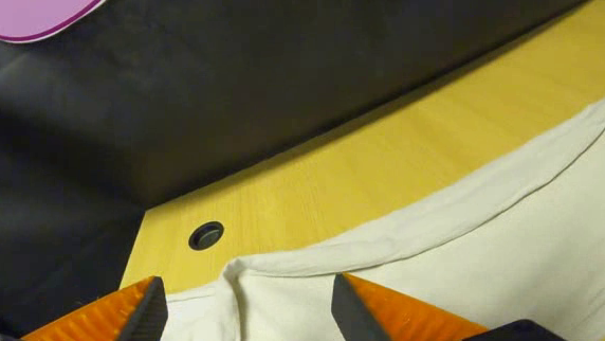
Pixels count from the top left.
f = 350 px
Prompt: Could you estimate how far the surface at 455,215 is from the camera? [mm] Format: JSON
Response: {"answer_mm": 253}

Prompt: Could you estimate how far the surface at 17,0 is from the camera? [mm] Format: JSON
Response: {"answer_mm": 237}

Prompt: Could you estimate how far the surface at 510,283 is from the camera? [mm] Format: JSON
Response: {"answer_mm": 196}

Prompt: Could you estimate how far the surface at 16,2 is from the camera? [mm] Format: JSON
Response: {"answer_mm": 238}

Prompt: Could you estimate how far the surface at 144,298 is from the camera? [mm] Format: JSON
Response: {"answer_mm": 115}

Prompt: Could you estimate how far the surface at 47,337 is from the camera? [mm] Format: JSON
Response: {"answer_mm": 74}

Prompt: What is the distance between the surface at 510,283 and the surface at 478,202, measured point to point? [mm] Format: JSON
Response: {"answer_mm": 82}

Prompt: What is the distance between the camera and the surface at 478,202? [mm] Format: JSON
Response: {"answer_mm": 251}

